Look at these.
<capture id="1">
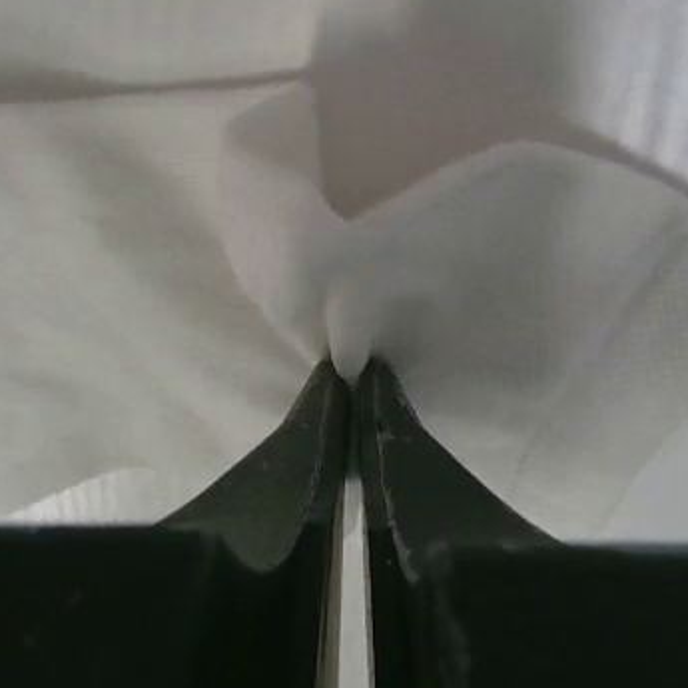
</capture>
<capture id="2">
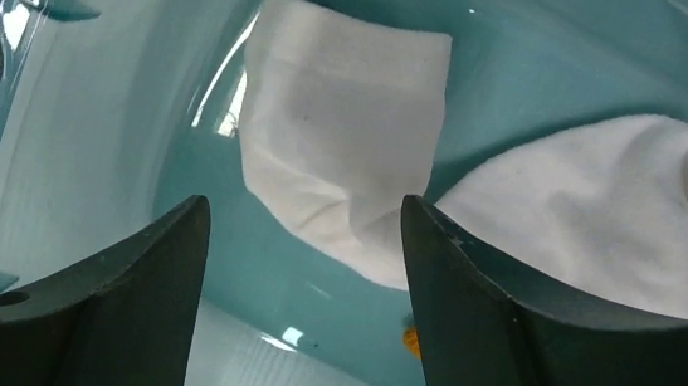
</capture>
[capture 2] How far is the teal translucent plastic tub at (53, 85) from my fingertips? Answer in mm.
132
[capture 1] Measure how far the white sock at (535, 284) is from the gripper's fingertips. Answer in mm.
40
